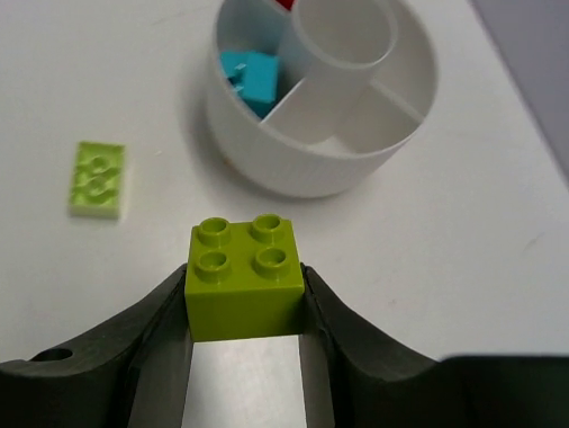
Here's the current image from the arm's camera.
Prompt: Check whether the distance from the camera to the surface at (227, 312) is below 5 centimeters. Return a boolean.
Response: False

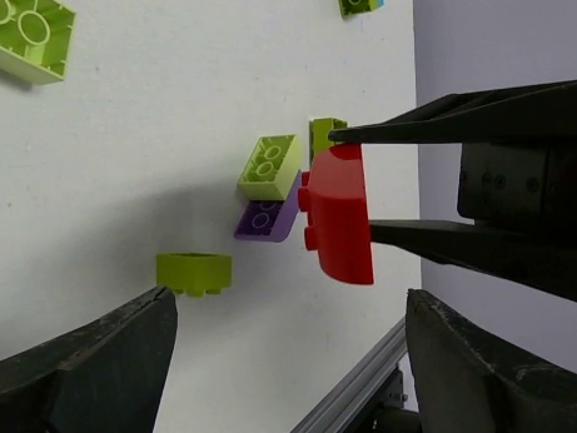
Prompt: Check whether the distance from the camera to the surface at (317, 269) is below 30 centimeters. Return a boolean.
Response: False

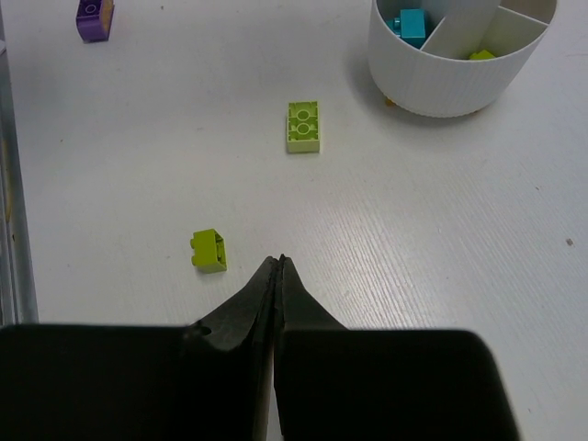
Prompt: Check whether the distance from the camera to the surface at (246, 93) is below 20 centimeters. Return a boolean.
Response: False

